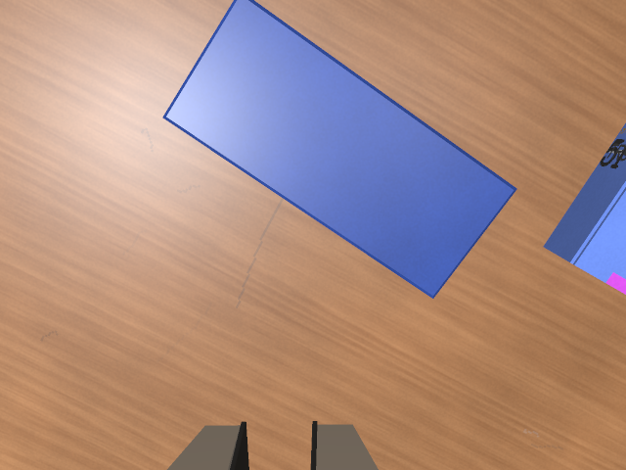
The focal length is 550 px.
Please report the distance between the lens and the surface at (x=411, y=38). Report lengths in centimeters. 16.5 cm
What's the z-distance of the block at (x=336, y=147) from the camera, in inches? 5.9 in
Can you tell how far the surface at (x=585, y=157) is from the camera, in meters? 0.173 m
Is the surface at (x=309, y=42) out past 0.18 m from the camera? nope
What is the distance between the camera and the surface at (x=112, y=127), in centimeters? 17.1 cm
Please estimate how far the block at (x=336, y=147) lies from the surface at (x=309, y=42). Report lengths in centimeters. 2.8 cm
